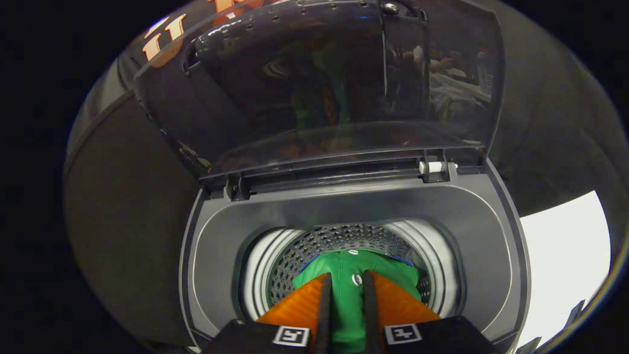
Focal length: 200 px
1. Estimate the camera's range to the point at 401,313. Report lengths in cm. Roughly is fine.
7
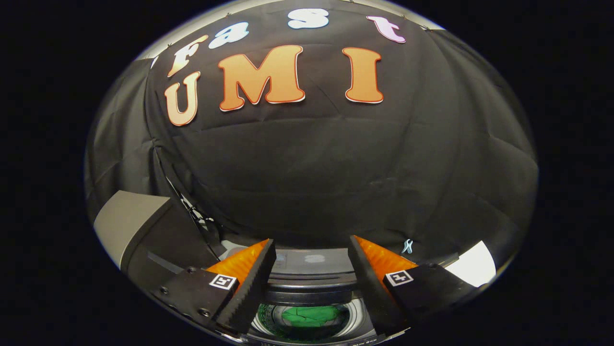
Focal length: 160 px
2. Estimate the camera's range to the point at 396,202. Report lengths in cm. Roughly is fine.
79
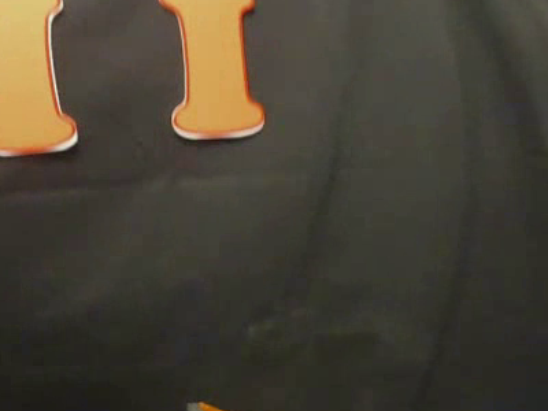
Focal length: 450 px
3. Estimate the camera's range to the point at 99,21. Report lengths in cm. Roughly is fine.
66
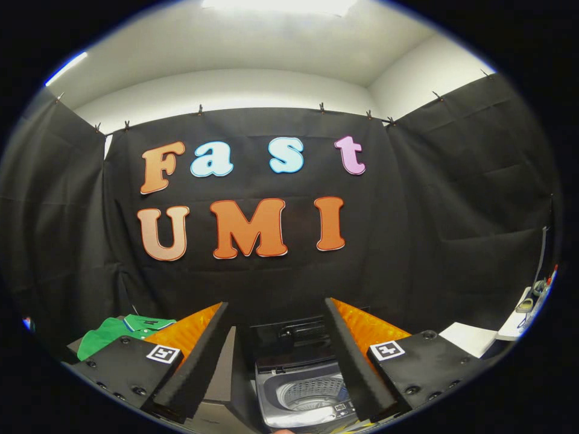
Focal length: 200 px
4. Estimate the camera's range to the point at 406,284. Report lengths in cm. Roughly is fine.
110
